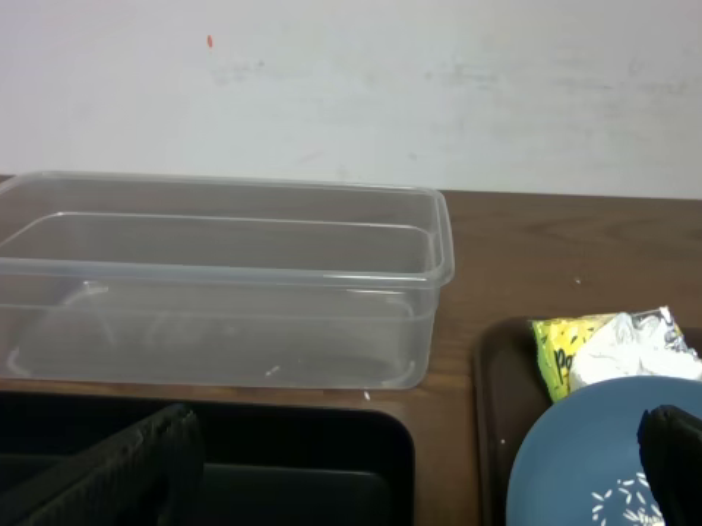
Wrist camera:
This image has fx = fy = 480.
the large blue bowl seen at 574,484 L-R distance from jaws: right 8.3 cm
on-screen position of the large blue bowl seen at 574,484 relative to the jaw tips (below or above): below
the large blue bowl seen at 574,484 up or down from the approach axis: down
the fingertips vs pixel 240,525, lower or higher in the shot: higher
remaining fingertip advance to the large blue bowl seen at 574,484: 10.4 cm
